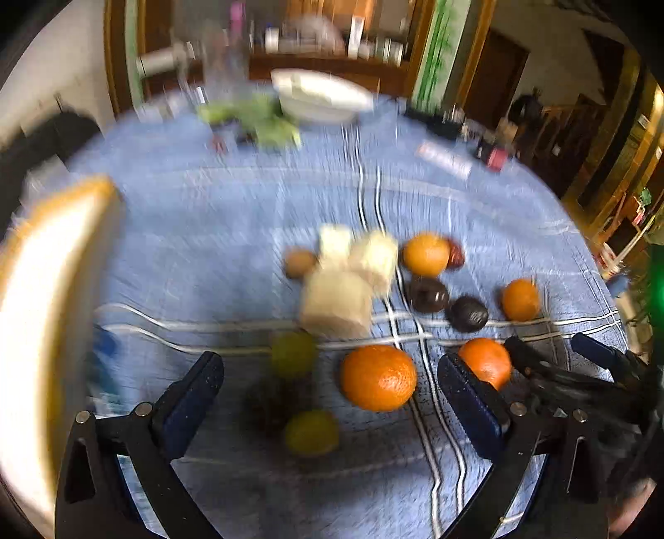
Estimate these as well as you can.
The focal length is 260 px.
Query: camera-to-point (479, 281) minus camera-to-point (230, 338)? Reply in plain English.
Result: Point (479, 281) is 2 inches farther back.
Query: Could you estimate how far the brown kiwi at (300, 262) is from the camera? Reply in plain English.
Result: It's 6 inches away.
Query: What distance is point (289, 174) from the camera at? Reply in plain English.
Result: It's about 9 inches away.
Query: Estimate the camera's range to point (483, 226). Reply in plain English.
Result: Maybe 9 inches.
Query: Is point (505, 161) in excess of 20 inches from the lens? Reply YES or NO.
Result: NO.
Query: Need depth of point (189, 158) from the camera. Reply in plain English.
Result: That's 9 inches.
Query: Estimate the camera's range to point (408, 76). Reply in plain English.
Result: I'd estimate 30 inches.
